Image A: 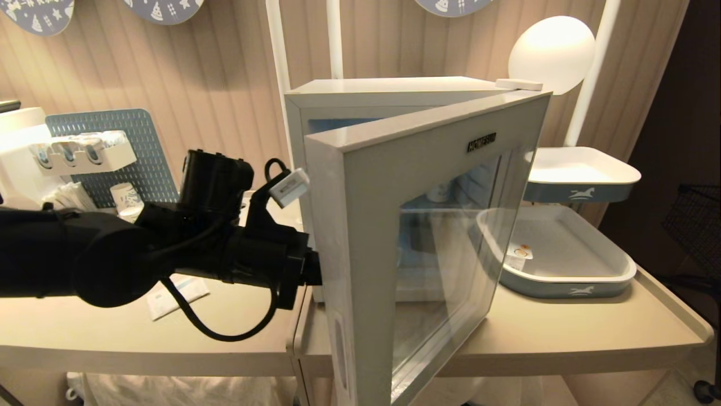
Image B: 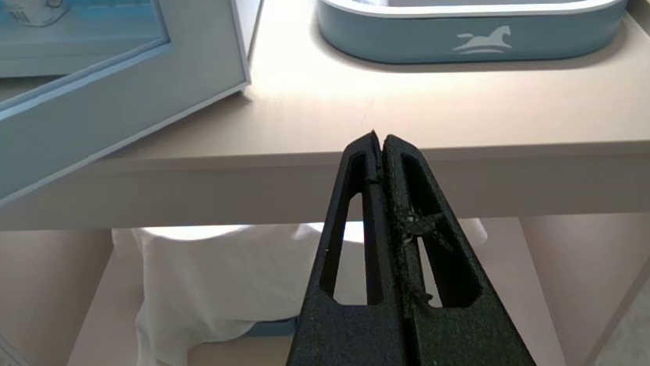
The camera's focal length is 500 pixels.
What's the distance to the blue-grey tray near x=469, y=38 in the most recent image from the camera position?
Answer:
49.8 cm
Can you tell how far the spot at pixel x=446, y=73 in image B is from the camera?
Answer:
50.6 cm
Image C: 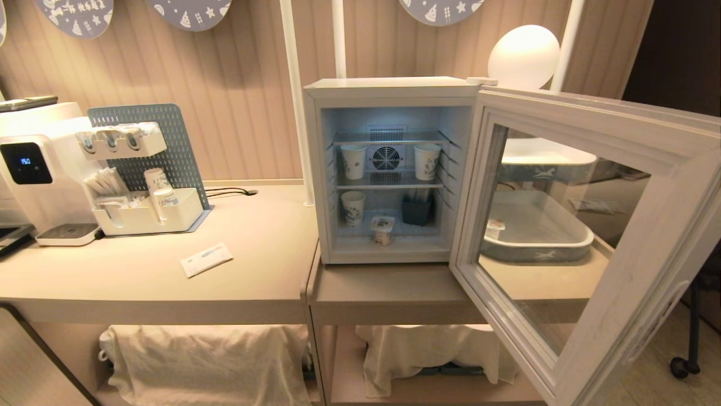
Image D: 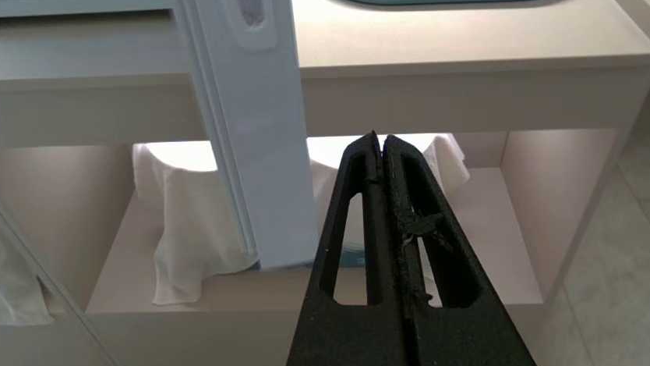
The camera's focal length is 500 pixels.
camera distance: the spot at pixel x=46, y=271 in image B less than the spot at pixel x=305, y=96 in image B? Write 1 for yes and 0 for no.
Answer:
0
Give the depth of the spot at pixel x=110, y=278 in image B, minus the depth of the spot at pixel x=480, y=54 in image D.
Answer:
41.9 cm
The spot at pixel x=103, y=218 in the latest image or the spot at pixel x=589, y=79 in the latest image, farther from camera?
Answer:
The spot at pixel x=103, y=218 in the latest image
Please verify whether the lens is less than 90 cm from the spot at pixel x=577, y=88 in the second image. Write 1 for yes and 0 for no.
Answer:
1
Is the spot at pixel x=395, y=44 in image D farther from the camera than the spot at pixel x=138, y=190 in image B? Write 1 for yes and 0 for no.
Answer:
1
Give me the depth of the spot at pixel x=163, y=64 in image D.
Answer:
55.4 cm
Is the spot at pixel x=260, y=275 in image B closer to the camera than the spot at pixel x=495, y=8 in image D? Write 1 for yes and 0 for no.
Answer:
0
